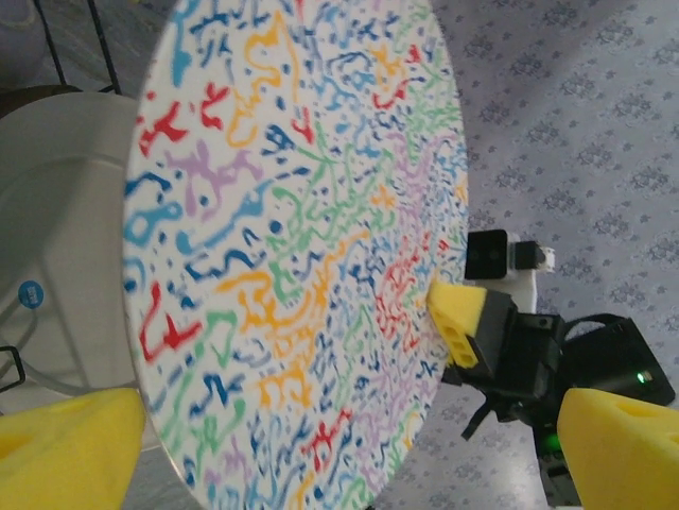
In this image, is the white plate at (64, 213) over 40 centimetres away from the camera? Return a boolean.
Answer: false
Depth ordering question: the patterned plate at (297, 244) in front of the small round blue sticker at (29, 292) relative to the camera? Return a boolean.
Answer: true
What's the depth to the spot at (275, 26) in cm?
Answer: Its depth is about 12.4 centimetres.
